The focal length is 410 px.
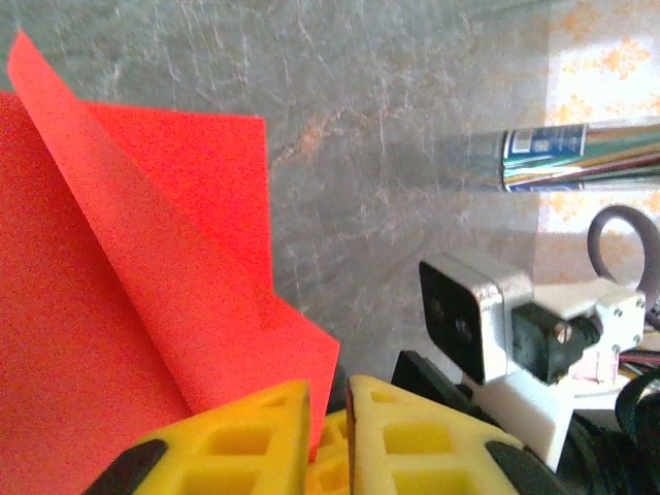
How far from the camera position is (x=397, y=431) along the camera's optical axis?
7.0cm

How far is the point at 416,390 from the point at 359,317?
0.04 metres

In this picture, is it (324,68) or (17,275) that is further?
(324,68)

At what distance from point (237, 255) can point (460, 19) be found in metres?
0.27

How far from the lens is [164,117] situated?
116 millimetres

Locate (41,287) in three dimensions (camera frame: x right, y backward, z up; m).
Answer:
(-0.066, -0.094, -0.009)

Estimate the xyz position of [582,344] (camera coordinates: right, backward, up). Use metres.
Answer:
(0.085, -0.133, -0.032)

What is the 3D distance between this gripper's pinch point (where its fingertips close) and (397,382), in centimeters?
12.0

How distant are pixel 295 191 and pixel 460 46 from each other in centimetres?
22.1

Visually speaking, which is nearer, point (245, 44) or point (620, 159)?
point (245, 44)

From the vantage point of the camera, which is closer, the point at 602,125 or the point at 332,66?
the point at 332,66

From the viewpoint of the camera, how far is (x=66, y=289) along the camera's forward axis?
0.10 m

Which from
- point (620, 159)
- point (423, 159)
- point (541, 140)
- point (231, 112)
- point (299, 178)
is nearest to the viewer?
point (231, 112)

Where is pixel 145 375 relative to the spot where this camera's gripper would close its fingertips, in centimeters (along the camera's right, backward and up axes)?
(-5.3, -2.2, -0.2)

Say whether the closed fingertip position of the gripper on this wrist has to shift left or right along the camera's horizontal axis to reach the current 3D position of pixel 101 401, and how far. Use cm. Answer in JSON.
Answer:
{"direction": "left", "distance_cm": 6.0}

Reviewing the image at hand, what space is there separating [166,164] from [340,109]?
0.10 m

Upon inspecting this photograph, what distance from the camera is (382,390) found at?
83 mm

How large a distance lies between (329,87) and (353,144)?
30 millimetres

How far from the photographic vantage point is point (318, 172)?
0.18 metres

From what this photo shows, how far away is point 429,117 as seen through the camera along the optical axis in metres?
0.27

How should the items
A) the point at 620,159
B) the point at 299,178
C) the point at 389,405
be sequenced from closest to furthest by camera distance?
1. the point at 389,405
2. the point at 299,178
3. the point at 620,159

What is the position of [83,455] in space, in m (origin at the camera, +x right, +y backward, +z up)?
(-0.063, -0.104, -0.054)

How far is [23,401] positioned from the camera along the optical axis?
0.304 ft

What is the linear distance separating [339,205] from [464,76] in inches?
7.81

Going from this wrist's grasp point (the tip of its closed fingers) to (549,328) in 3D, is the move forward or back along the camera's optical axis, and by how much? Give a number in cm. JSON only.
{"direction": "forward", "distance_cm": 3.3}

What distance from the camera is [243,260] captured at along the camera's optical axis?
143 millimetres

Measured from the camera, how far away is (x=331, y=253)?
0.616ft
